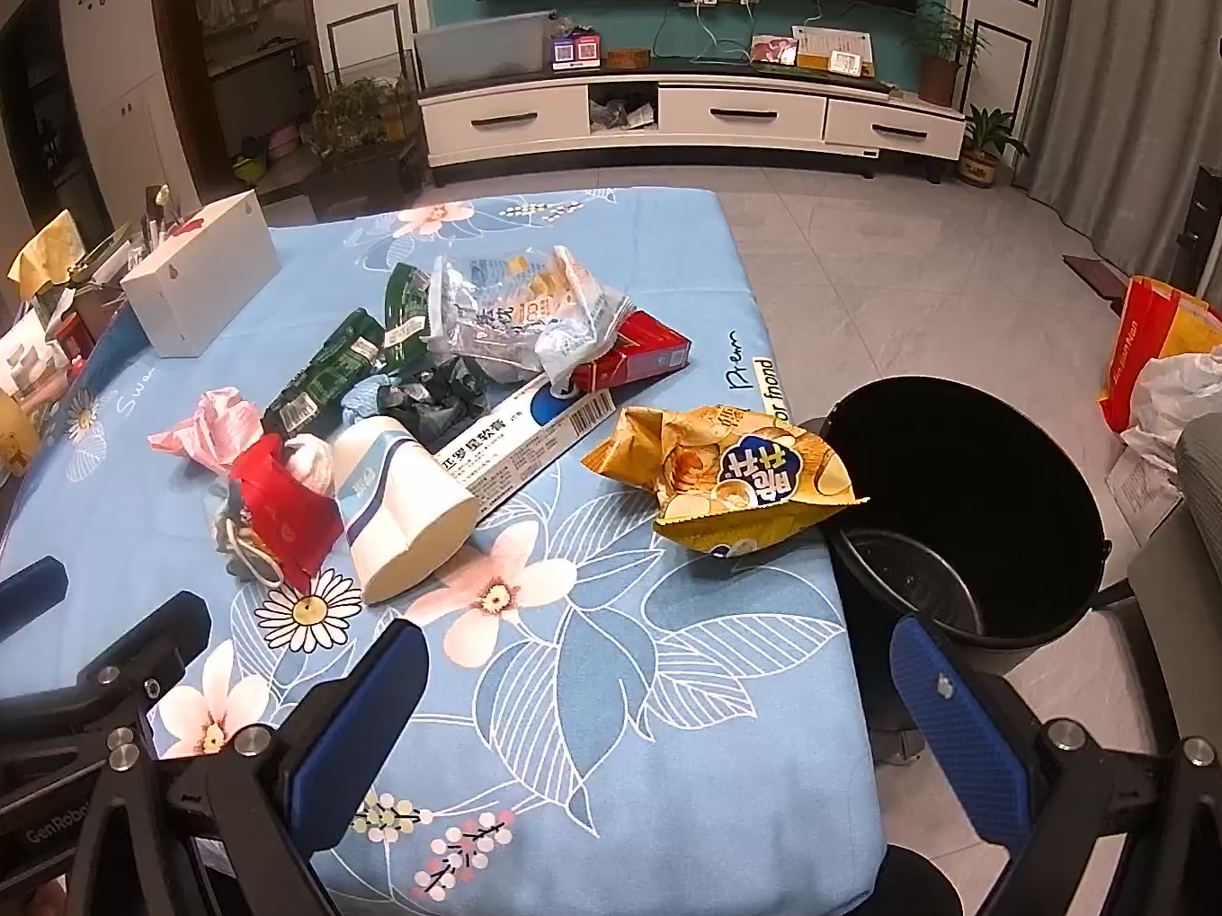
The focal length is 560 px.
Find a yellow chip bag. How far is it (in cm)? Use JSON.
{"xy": [739, 481], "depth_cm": 28.0}
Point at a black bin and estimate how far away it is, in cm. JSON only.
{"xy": [974, 529], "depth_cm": 42.7}
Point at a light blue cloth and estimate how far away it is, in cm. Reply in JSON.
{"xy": [664, 728], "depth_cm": 23.9}
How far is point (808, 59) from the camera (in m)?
1.67
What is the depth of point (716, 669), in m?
0.26
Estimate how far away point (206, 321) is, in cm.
44.6
